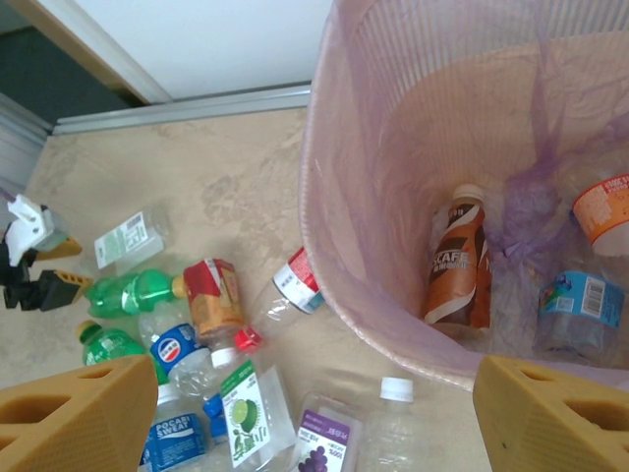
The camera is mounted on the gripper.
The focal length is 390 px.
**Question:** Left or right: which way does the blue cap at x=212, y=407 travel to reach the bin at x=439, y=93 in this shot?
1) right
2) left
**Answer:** 1

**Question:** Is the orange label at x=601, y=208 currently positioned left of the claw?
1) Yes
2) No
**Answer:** 2

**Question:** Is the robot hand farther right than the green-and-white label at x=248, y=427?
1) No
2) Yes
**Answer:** 2

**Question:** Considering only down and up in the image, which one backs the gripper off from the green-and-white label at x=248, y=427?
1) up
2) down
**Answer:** 1

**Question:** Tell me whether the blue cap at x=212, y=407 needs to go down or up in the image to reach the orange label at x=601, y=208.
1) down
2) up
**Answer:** 2

